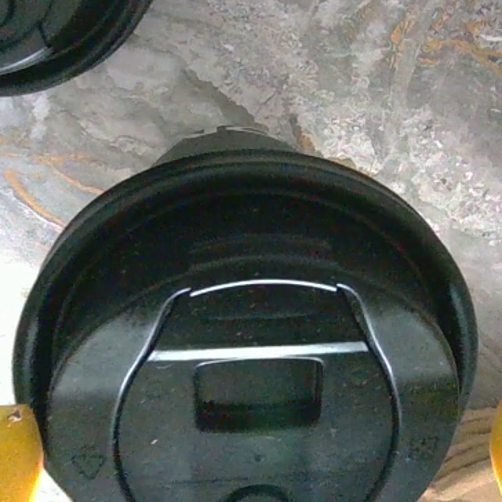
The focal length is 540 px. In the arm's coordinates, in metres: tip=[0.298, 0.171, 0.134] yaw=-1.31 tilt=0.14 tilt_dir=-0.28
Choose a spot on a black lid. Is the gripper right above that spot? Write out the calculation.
Black lid: pixel (246, 368)
Where the gripper would land: (267, 427)
Error right in the picture ≈ -0.003 m
Error up in the picture ≈ 0.015 m
Picture right, in the arm's axes = (cos(yaw), sin(yaw)) = (cos(-1.31), sin(-1.31)) = (0.258, -0.966)
Picture up, in the arm's axes = (-sin(yaw), cos(yaw)) = (0.966, 0.258)
Move = error right × picture right + error up × picture up = -0.003 × (0.258, -0.966) + 0.015 × (0.966, 0.258) = (0.014, 0.007) m
Goal = tip + move = (0.298, 0.171) + (0.014, 0.007) = (0.312, 0.178) m
Distance to move = √(0.014² + 0.007²) = 0.016 m
Lined up (within 0.02 m)? 0.016 < 0.02, so yes
